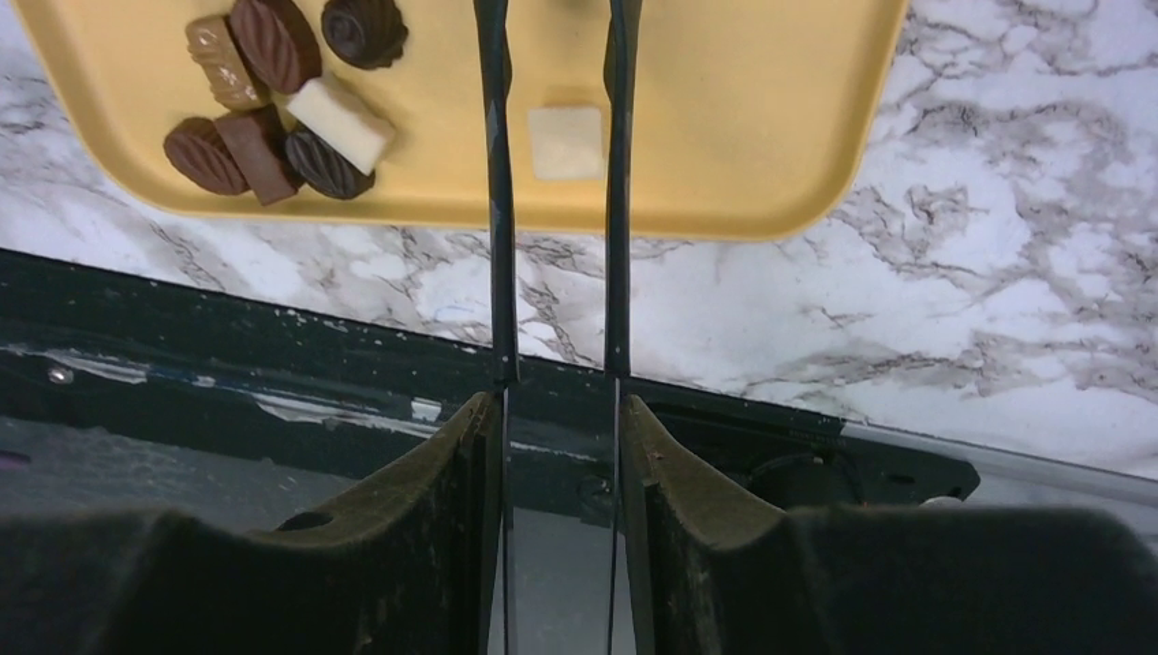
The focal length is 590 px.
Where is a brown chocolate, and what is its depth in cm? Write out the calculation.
Position in the image: (251, 130)
Edges: (244, 112), (277, 200)
Size in the image = sqrt((277 - 244)^2 + (200 - 112)^2) = 94 px
Actual size ≈ 3.4 cm
Distance from the camera = focal length * actual size / size in the image = 590 * 3.4 / 94 = 21.3 cm
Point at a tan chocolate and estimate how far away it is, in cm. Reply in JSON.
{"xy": [239, 89], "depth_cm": 21.3}
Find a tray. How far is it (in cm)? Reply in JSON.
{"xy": [761, 68], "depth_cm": 21.4}
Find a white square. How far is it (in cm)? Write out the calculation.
Position in the image: (564, 126)
Edges: (564, 107), (570, 179)
Size in the image = sqrt((570 - 564)^2 + (179 - 107)^2) = 72 px
Actual size ≈ 2.6 cm
Distance from the camera = focal length * actual size / size in the image = 590 * 2.6 / 72 = 21.3 cm
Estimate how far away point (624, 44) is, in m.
0.146
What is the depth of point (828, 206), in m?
0.233
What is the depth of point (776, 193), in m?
0.243
